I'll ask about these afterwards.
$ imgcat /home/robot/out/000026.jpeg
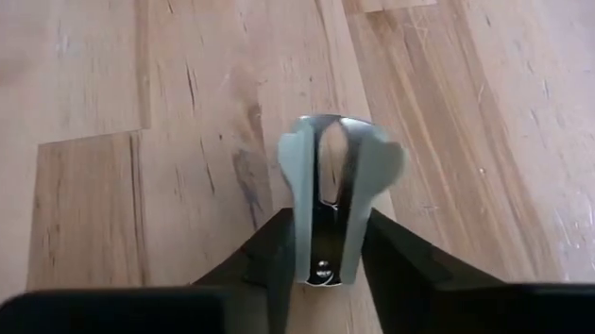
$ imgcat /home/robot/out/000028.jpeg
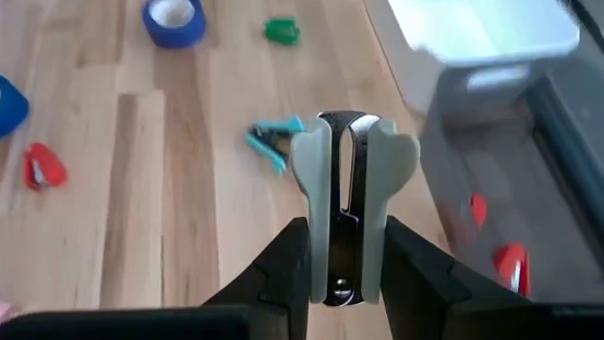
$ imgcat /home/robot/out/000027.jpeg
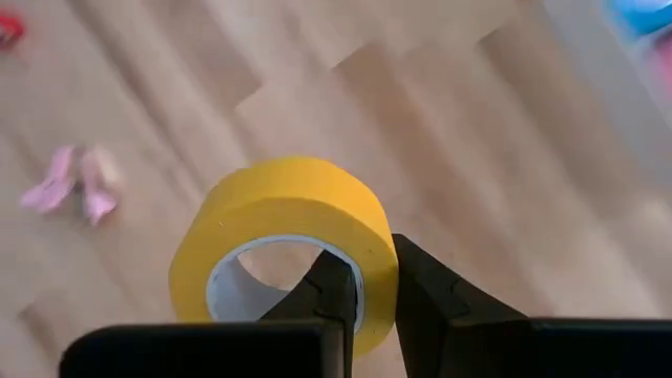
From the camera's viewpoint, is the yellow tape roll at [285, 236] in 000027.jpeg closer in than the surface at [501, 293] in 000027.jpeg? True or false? True
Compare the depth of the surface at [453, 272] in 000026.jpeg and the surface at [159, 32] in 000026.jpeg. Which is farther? The surface at [159, 32] in 000026.jpeg
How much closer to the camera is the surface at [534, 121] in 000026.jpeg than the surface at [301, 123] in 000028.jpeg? 7 inches
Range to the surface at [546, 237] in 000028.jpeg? Roughly 11 inches
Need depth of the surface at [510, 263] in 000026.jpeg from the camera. Roughly 4 inches
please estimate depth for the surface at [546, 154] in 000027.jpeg Roughly 9 inches
